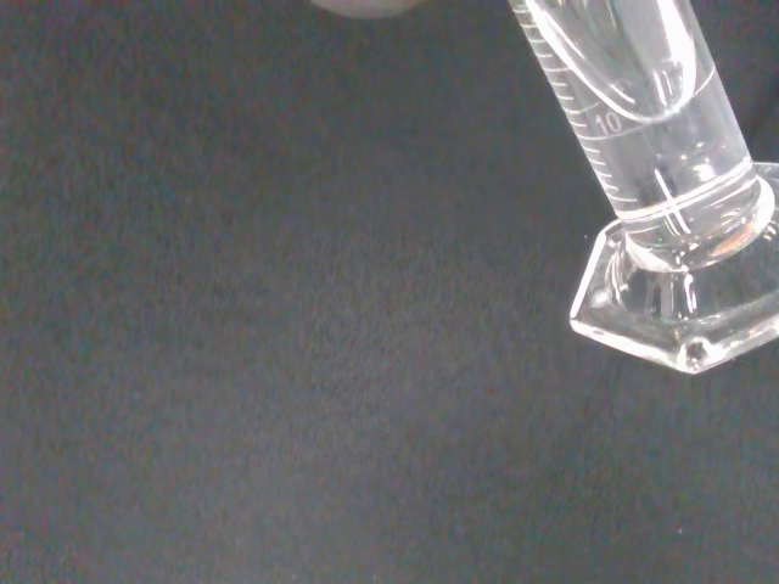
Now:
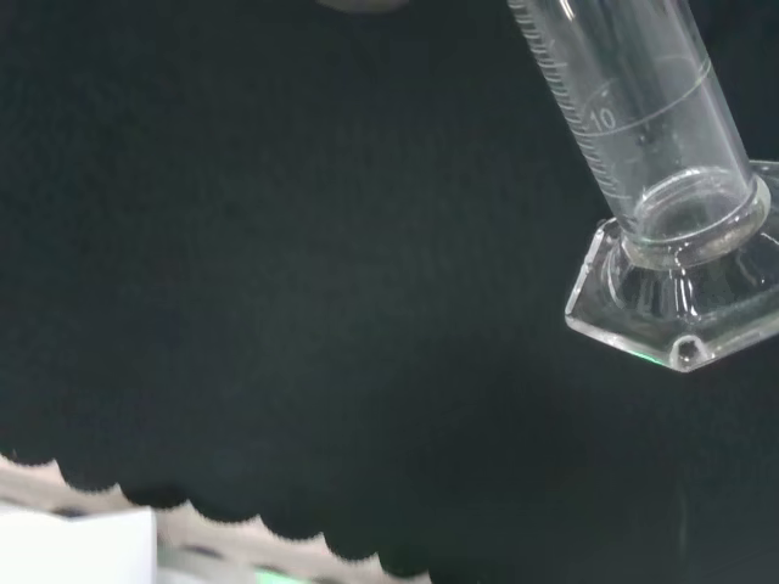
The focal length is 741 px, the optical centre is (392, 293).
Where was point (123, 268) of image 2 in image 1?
[98, 358]
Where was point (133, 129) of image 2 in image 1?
[114, 199]
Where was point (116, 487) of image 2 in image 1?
out of view
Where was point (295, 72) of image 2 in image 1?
[292, 134]
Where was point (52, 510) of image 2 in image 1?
out of view
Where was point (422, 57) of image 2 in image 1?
[435, 117]
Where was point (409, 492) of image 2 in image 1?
out of view
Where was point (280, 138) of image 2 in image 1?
[276, 208]
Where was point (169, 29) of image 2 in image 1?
[156, 89]
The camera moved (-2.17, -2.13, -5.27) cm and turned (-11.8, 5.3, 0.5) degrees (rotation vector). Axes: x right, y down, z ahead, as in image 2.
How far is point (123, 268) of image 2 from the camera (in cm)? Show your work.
Match in image 1: (98, 358)
Lens distortion: small
With the camera's turn undone = (98, 358) rotated by (11.8, -5.3, -0.5) degrees = (14, 207)
Parallax in x = 14 - 123 = -109 px
Pixels from centre = 14 - 392 = -378 px
Depth = (focal length * move right - pixels from centre * move ahead) / parallax = (741 * (-2.17) - (-378) * (-5.27)) / (-109) = (-1607.97 - 1992.06) / (-109) = -3600.03 / (-109) = 33.0 cm
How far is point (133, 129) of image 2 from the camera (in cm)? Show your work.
Match in image 1: (114, 199)
Lens distortion: small
With the camera's turn undone = (114, 199) rotated by (11.8, -5.3, -0.5) degrees = (14, 33)
Parallax in x = 14 - 133 = -119 px
Pixels from centre = 14 - 392 = -378 px
Depth = (focal length * move right - pixels from centre * move ahead) / parallax = (741 * (-2.17) - (-378) * (-5.27)) / (-119) = (-1607.97 - 1992.06) / (-119) = -3600.03 / (-119) = 30.3 cm
